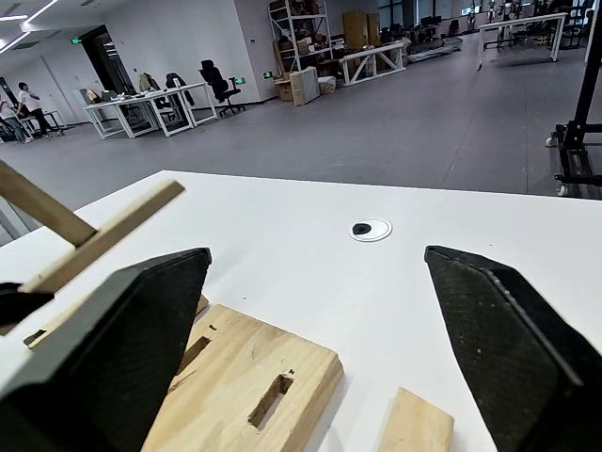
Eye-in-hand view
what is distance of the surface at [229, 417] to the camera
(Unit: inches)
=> 7.5 inches
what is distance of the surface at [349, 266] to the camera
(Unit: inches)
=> 13.1 inches
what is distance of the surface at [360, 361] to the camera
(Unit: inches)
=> 9.2 inches
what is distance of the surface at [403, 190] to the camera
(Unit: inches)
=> 17.8 inches
